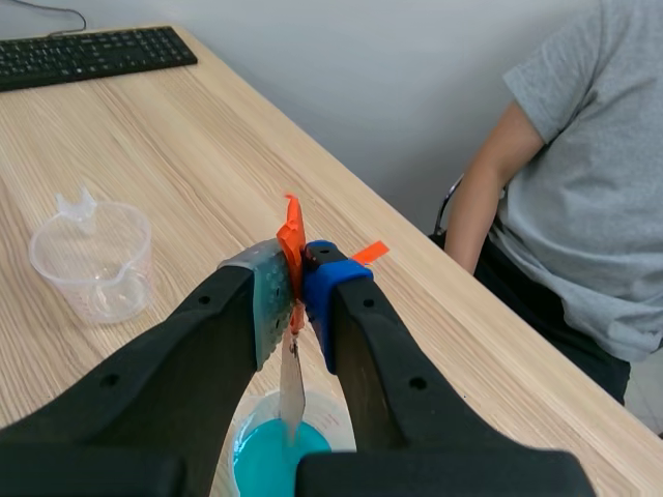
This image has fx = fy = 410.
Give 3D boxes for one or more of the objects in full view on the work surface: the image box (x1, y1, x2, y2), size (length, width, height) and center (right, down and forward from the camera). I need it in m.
- clear plastic cup: [29, 188, 152, 323], [0.097, 0.097, 0.090], [-0.212, 0.017, 0.380] m

